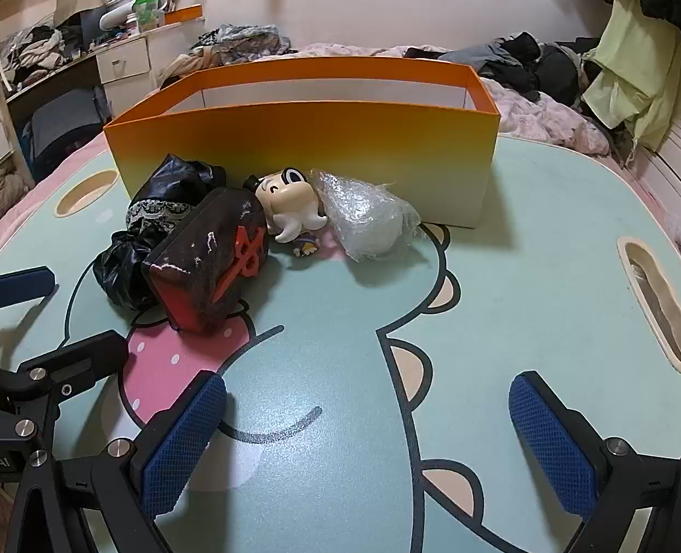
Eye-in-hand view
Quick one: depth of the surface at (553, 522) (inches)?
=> 2.7
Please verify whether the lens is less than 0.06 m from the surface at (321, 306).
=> no
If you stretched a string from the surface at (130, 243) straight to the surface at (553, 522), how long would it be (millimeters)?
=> 198
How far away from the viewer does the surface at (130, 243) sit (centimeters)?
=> 13.2
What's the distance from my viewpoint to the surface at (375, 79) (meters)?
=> 0.222
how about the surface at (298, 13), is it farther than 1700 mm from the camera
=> no
